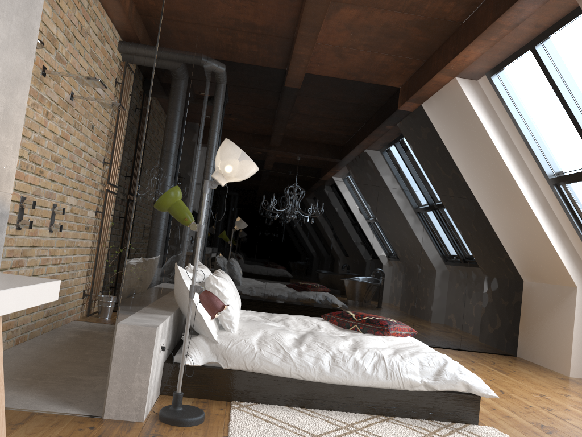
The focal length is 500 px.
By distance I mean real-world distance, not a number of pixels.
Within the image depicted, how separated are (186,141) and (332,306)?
10.4 ft

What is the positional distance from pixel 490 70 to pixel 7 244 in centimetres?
486

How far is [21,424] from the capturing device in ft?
7.98

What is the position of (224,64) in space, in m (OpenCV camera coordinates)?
(-0.86, -2.01, 6.56)

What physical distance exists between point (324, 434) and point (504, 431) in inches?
52.0

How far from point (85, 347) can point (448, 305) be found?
4520 millimetres

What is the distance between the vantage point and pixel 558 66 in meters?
4.59

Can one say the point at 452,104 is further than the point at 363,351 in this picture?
Yes

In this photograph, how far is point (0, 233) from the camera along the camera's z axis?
2.59 m

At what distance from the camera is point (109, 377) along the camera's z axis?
2649mm

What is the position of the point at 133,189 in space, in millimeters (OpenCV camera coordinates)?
(-1983, -369, 6360)

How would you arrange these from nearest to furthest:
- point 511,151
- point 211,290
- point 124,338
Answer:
point 124,338 < point 211,290 < point 511,151

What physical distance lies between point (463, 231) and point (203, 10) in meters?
4.34

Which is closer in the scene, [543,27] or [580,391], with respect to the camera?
[543,27]

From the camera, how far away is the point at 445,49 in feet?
17.1

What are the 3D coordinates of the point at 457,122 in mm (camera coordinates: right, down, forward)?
(2037, -1174, 6177)

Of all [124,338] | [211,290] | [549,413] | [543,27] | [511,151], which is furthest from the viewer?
[511,151]

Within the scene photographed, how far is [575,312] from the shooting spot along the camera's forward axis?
5.66 meters

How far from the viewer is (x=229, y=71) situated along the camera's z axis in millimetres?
6563

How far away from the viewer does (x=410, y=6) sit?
464cm

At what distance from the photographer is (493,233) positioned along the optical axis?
6.77 m

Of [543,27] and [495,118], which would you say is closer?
[543,27]

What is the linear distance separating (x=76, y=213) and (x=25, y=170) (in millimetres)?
1264
